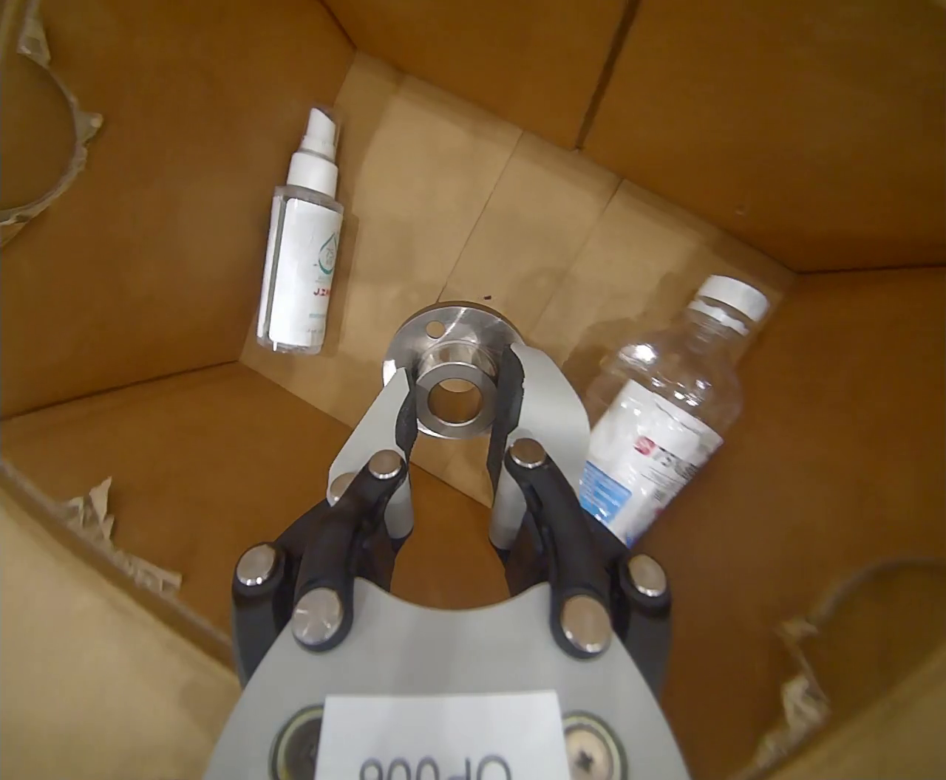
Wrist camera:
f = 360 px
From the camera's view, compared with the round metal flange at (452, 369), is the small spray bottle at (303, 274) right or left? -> Left
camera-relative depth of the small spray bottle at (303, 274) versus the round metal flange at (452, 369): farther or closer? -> Farther
